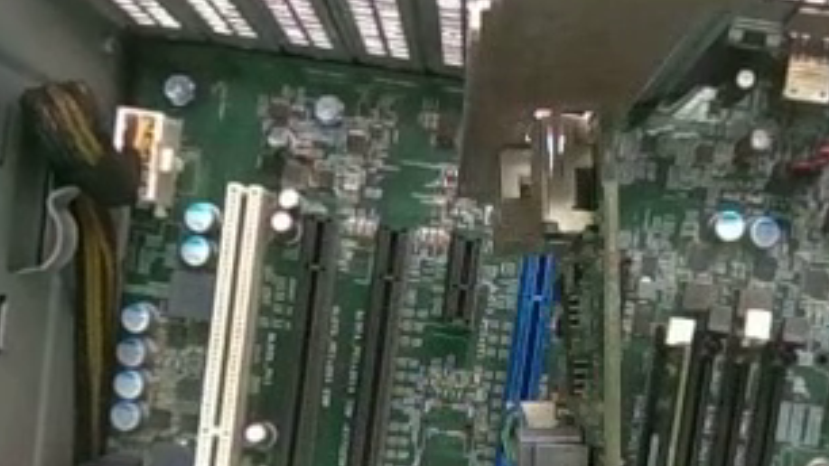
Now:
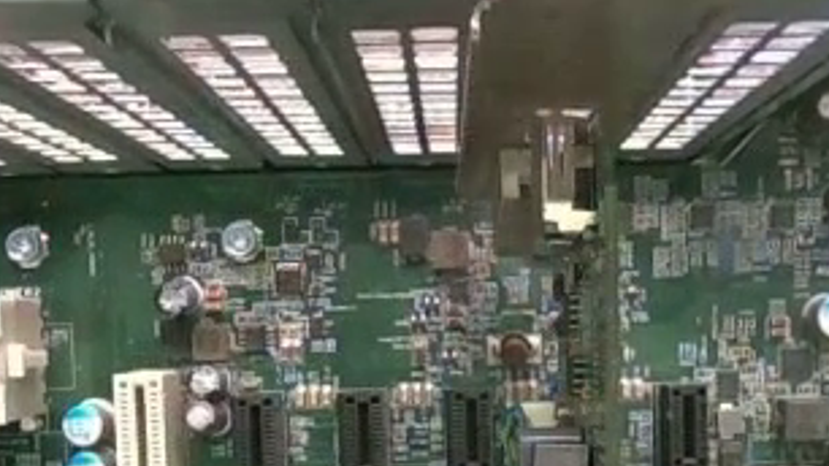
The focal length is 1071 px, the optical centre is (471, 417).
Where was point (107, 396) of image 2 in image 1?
[218, 201]
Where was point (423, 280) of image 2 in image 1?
[449, 158]
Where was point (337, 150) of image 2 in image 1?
[406, 54]
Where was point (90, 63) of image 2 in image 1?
out of view
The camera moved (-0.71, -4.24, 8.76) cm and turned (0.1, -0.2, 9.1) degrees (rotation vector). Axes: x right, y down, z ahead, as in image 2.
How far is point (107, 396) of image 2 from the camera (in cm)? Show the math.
In image 1: (218, 201)
Lens distortion: small
Without the rotation = (218, 201) rotated by (-0.1, 0.2, -9.1) degrees = (191, 246)
Disparity in y = 246 - 396 = -150 px
Pixels from centre = 246 - 417 = -171 px
Depth = (focal length · move down - pixels from centre · move ahead) / disparity = (1071 · (-4.24) - (-171) · 8.76) / (-150) = (-4541.04 - (-1497.96)) / (-150) = -3043.08 / (-150) = 20.3 cm
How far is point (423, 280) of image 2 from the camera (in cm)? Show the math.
In image 1: (449, 158)
Lens distortion: small
Without the rotation = (449, 158) rotated by (-0.1, 0.2, -9.1) degrees = (412, 166)
Disparity in y = 166 - 280 = -114 px
Pixels from centre = 166 - 417 = -251 px
Depth = (focal length · move down - pixels from centre · move ahead) / disparity = (1071 · (-4.24) - (-251) · 8.76) / (-114) = (-4541.04 - (-2198.76)) / (-114) = -2342.28 / (-114) = 20.5 cm
